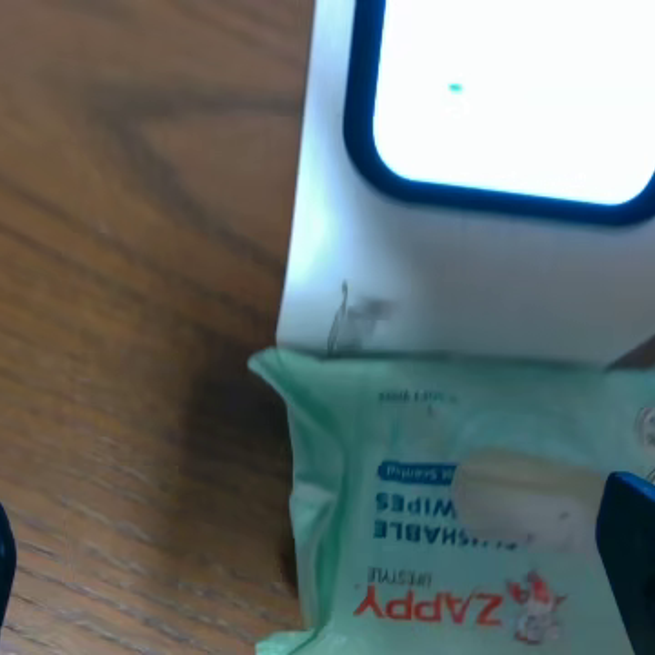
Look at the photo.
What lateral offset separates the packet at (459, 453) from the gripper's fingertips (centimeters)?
4.3 cm to the right

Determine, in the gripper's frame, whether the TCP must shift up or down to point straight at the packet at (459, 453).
down

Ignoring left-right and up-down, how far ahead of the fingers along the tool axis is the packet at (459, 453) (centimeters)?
5.0 cm

